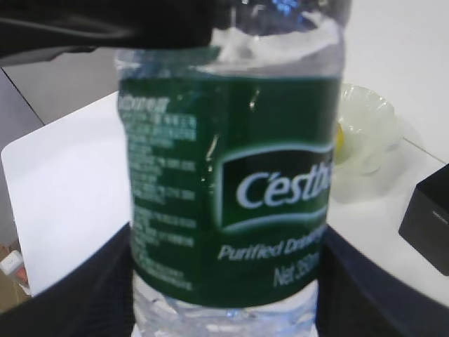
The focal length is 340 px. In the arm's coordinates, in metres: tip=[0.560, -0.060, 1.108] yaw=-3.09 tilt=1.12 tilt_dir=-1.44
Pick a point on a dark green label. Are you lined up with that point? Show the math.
Dark green label: at (232, 196)
Where the gripper would land if lowered vertically: (222, 227)
Error right in the image ~ 0.009 m
Error up in the image ~ -0.018 m (measured parallel to the ground, though from here the point appears above the landing spot)
Image right, in the arm's axes = (cos(yaw), sin(yaw)) = (cos(-3.09), sin(-3.09)) = (-0.999, -0.052)
Image up, in the arm's axes = (-sin(yaw), cos(yaw)) = (0.052, -0.999)
Move = error right * image right + error up * image up = 0.009 * (-0.999, -0.052) + (-0.018) * (0.052, -0.999) = (-0.010, 0.018) m
New position = tip + move = (0.560, -0.060) + (-0.010, 0.018) = (0.550, -0.042) m
Distance to move = sqrt((-0.010)**2 + 0.018**2) = 0.021 m
Lined up (within 0.02 m)? 0.021 >= 0.02, so no
